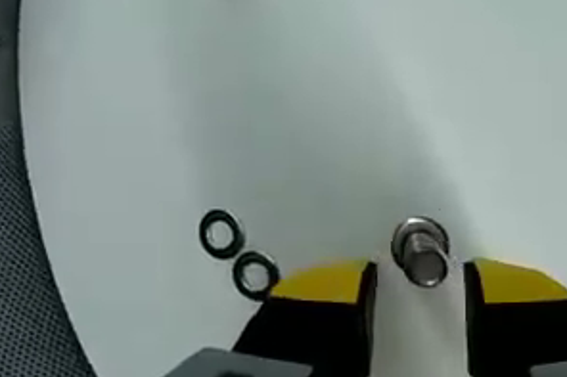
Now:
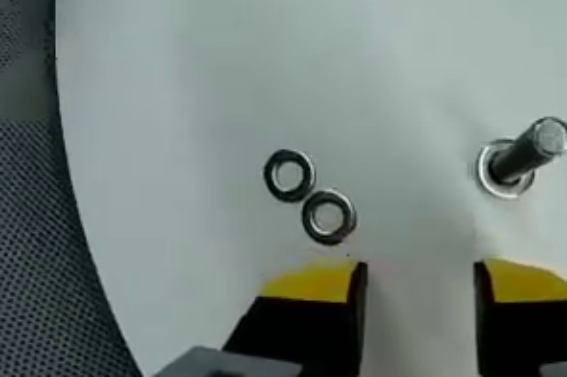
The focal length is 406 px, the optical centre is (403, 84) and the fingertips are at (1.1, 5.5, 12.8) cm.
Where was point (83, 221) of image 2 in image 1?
[45, 247]
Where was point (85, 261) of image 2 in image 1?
[49, 284]
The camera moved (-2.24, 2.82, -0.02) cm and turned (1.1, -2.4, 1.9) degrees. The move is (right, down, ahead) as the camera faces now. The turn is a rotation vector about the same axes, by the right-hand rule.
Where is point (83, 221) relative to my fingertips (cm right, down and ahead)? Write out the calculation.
Same point in image 1: (45, 247)
Lens distortion: too large to triangulate
Estimated depth: about 13.6 cm
Right of the camera: about -14.9 cm
Down from the camera: about 6.3 cm
From the fingertips = (right, down, depth) - fingertips = (-14.9, 6.3, 13.6) - (1.1, 5.5, 12.8) = (-16.0, 0.8, 0.8) cm
Is that point where the fingertips would close? no
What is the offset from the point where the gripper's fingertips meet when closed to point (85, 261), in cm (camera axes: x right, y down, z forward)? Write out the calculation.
Same point in image 1: (49, 284)
Lens distortion: too large to triangulate
Estimated depth: about 13.8 cm
Right of the camera: about -15.6 cm
Down from the camera: about 8.7 cm
From the fingertips = (right, down, depth) - fingertips = (-15.6, 8.7, 13.8) - (1.1, 5.5, 12.8) = (-16.7, 3.2, 1.0) cm
Is that point where the fingertips would close? no
